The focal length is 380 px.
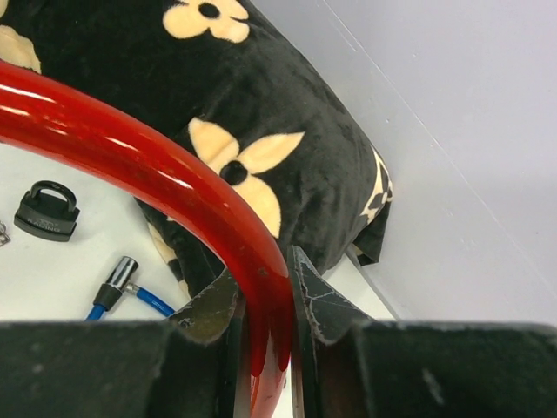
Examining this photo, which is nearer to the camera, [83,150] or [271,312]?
[83,150]

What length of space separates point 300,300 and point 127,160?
0.051 metres

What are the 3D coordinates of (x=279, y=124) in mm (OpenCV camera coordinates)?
(1, -97, 434)

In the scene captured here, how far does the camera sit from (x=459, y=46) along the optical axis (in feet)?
1.628

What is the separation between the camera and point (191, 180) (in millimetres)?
84

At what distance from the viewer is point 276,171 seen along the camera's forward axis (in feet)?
1.391

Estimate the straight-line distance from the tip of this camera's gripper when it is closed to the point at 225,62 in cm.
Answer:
32.6

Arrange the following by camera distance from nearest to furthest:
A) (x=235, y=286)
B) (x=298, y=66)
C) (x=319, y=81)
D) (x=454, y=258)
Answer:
(x=235, y=286)
(x=298, y=66)
(x=319, y=81)
(x=454, y=258)

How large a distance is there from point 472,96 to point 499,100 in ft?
0.113

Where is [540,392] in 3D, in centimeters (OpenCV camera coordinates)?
(2.2, 1.5, 3.1)

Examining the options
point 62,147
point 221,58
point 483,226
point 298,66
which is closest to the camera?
point 62,147

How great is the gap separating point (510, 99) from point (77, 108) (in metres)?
0.551

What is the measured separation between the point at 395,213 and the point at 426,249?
0.256 ft

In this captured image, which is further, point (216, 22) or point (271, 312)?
point (216, 22)

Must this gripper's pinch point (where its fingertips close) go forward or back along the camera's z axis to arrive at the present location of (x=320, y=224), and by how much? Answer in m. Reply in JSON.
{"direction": "forward", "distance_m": 0.289}

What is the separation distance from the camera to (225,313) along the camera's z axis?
0.081 metres

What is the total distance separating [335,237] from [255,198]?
0.114 m

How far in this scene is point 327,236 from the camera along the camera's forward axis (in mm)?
446

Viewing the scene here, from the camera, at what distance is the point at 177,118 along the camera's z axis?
0.412 meters

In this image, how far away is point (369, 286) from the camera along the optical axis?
2.240 ft

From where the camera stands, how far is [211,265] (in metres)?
0.421

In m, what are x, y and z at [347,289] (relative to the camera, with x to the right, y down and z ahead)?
(0.118, 0.138, 0.645)

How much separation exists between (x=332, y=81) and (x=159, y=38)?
299 millimetres

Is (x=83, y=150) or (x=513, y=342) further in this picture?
(x=83, y=150)

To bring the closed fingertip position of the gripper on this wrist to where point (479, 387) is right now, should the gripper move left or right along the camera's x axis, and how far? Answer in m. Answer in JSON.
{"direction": "right", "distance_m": 0.019}

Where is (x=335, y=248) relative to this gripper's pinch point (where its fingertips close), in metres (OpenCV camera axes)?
(0.073, 0.032, 0.316)

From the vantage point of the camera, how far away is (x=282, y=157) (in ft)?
1.408
